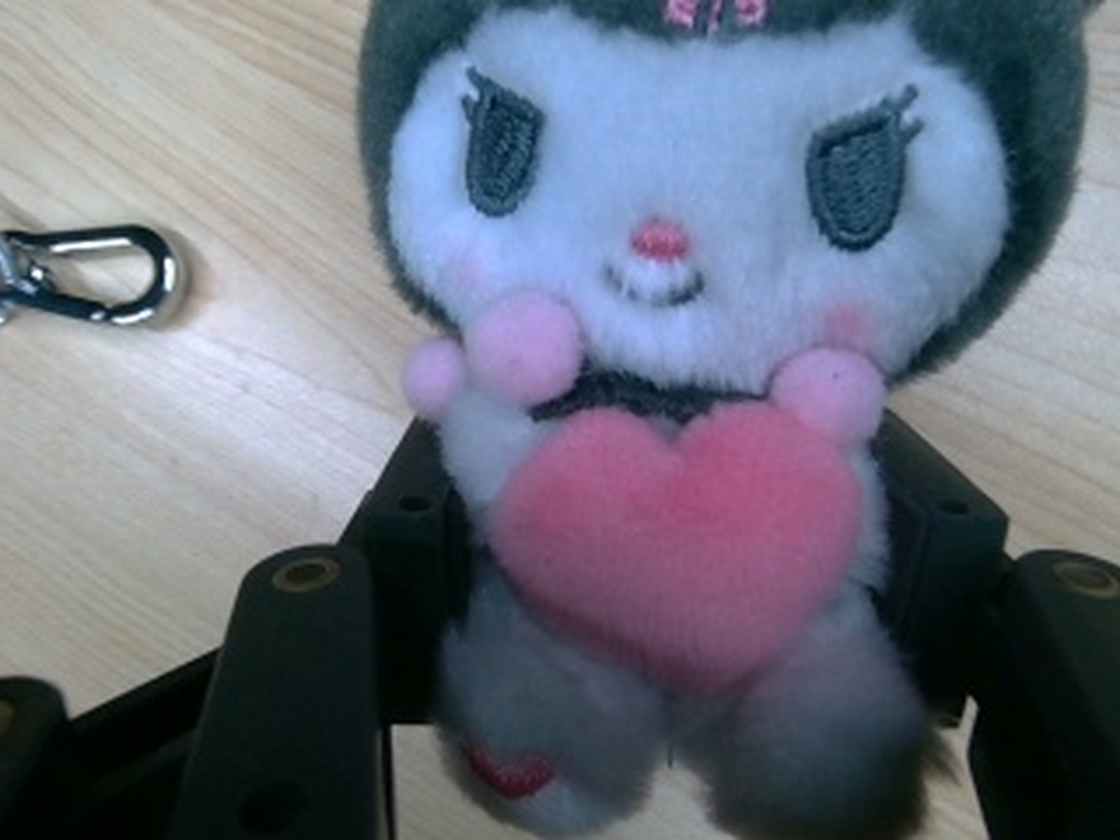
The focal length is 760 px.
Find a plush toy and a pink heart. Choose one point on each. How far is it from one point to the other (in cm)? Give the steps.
Plush toy: at (719, 197), depth ≈ 7.1 cm
Pink heart: at (673, 540), depth ≈ 7.3 cm
Gap across the image ≈ 3.3 cm
Depth gap = 7.3 − 7.1 = 0.2 cm
Straight-line distance = √(gap across the image² + depth gap²) = √(3.3² + 0.2²) = 3.3 cm
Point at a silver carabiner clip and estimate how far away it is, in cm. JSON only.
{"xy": [12, 285], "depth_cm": 16.6}
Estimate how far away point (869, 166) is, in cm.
7.0
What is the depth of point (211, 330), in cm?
17.2
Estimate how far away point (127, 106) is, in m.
0.170
